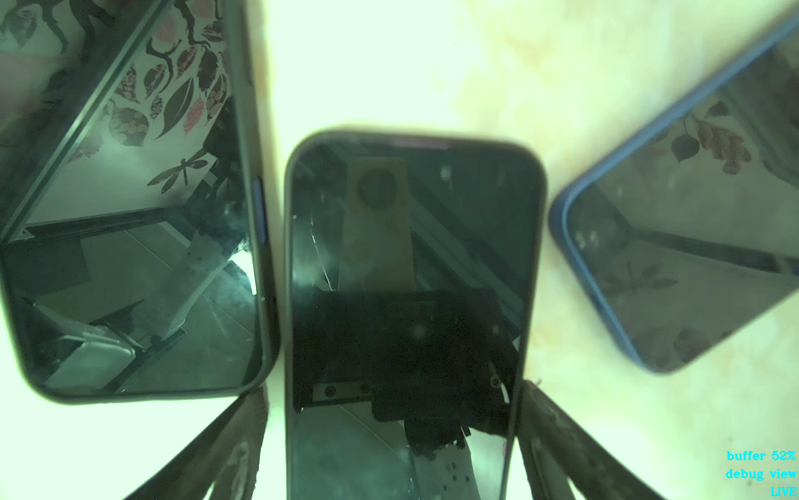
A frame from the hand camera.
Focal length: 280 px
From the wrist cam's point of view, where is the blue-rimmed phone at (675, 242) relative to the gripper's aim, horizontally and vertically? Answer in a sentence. In its own frame, the gripper should go toward the blue-rimmed phone at (675, 242) by 9.2 centimeters to the right and 4.6 centimeters up.
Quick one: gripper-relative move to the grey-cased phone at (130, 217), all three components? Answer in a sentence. Expressed in the hand's own frame, the displacement to the grey-cased phone at (130, 217) is 6.9 centimeters to the left, 5.7 centimeters up and 1.0 centimeters forward.
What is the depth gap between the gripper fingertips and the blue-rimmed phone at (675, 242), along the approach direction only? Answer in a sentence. In the gripper's forward direction, the gap from the tips to the blue-rimmed phone at (675, 242) measures 1.5 centimeters.
